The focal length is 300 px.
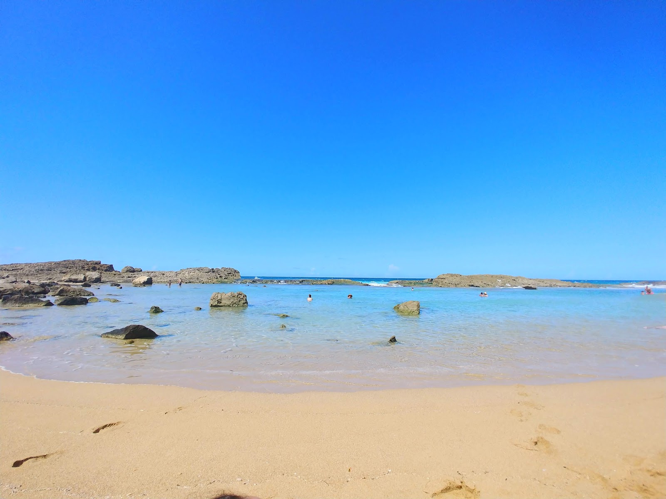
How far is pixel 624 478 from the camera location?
3.45 meters

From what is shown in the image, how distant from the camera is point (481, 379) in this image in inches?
281

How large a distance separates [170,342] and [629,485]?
1175cm

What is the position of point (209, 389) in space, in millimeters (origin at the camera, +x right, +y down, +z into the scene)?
(-2534, 2875, 6238)

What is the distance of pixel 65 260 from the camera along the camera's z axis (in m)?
67.3

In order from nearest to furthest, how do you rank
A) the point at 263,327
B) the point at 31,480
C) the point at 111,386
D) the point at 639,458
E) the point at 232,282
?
the point at 31,480
the point at 639,458
the point at 111,386
the point at 263,327
the point at 232,282

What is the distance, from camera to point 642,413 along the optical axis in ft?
16.9

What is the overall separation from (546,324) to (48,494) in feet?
60.5

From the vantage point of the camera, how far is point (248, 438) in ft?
13.7

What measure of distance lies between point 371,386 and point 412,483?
3.38 m

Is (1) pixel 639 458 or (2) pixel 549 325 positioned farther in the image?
(2) pixel 549 325

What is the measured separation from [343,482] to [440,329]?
462 inches

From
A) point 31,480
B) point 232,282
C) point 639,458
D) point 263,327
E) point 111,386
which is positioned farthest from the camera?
point 232,282

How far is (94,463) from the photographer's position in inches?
139

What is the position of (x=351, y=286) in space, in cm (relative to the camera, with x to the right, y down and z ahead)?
(393, 772, 6319)

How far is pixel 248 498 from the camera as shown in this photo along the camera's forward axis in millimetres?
3004

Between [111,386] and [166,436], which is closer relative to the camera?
[166,436]

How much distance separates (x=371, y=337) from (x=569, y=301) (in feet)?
91.5

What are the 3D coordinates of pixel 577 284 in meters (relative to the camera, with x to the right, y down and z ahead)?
(57.26, 8.25, 71.50)

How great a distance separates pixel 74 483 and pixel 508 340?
12614 mm

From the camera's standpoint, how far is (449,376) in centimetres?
738

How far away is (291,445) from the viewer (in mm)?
4012

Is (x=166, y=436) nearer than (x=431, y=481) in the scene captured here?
No
